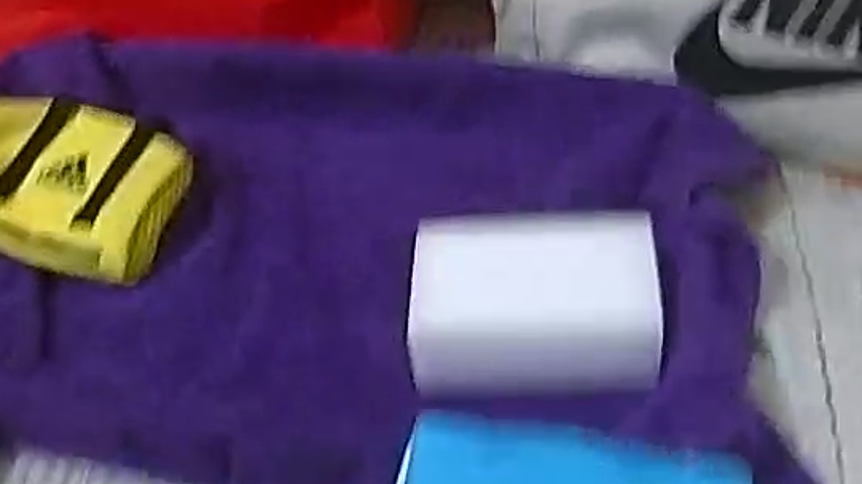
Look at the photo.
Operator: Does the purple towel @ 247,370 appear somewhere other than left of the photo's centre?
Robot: No
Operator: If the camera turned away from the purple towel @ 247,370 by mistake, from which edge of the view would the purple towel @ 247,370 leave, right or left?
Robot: Left
